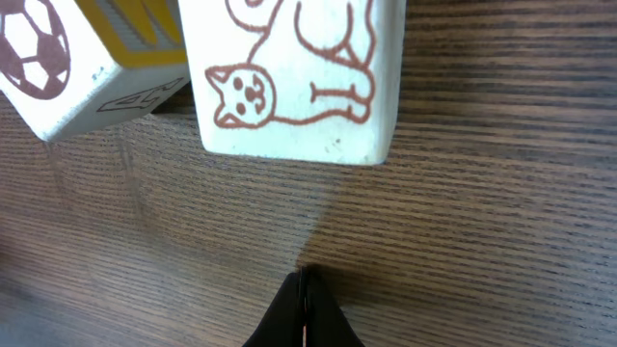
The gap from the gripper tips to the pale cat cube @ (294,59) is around 7 centimetres.
